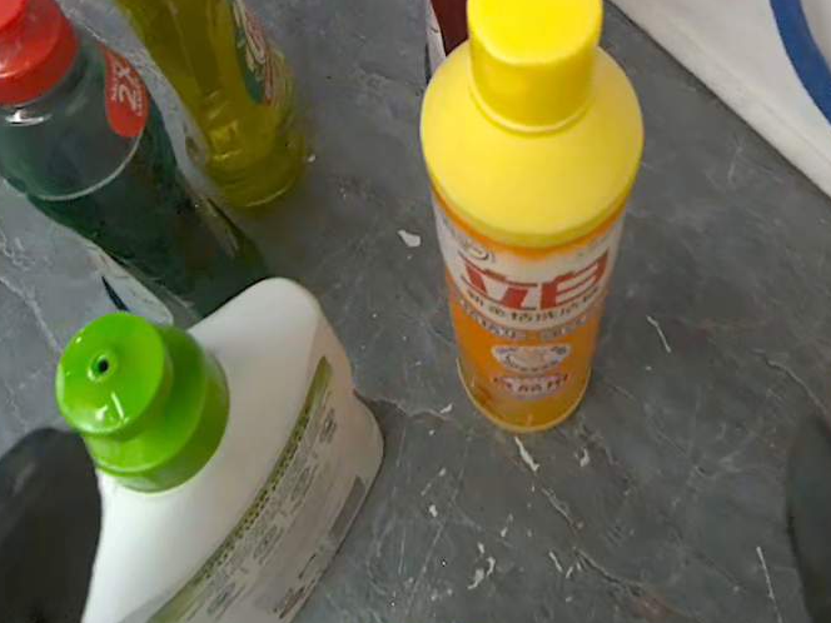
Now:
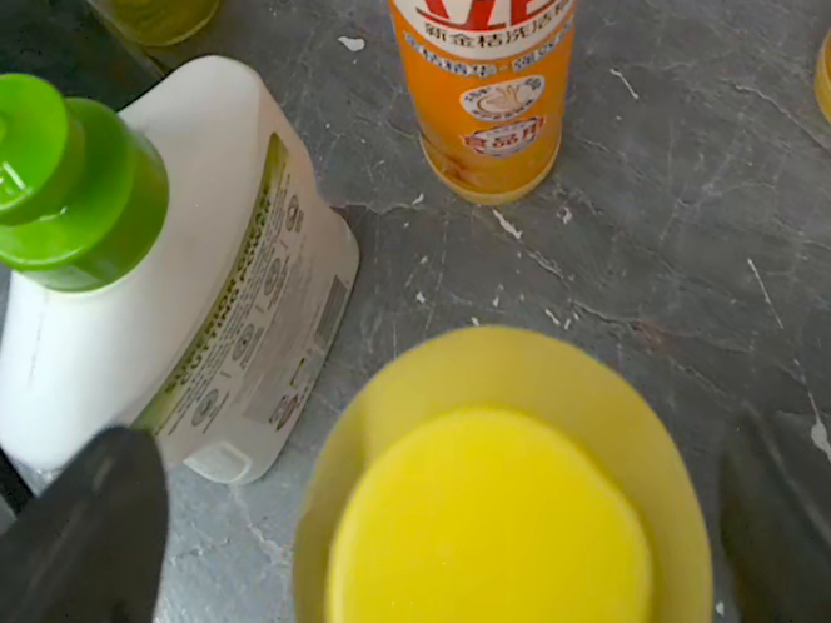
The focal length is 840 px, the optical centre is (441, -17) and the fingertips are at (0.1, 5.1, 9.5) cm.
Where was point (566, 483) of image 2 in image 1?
out of view
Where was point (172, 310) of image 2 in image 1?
[212, 515]
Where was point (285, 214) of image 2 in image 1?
[321, 427]
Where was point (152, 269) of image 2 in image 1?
[204, 479]
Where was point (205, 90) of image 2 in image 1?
[271, 317]
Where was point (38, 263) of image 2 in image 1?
[120, 469]
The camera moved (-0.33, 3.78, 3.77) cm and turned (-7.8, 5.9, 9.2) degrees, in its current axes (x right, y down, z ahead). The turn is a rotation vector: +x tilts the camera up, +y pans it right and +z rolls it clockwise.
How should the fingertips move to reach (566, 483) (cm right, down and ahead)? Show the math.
Match in image 1: out of view, so can't triangulate
Estimated depth ≈ 8.2 cm
Right of the camera ≈ 1.2 cm
Down from the camera ≈ 4.5 cm
From the fingertips = (right, down, depth) - fingertips = (1.2, 4.5, 8.2) - (0.1, 5.1, 9.5) = (1.1, -0.6, -1.3) cm
Is that point where the fingertips would close? maybe
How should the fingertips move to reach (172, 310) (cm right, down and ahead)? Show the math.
Match in image 1: (212, 515)
Lens distortion: small, but non-square pixels can throw off triangulation
Estimated depth ≈ 17.3 cm
Right of the camera ≈ -5.5 cm
Down from the camera ≈ 6.3 cm
From the fingertips = (right, down, depth) - fingertips = (-5.5, 6.3, 17.3) - (0.1, 5.1, 9.5) = (-5.6, 1.2, 7.8) cm
Is that point where the fingertips would close? no
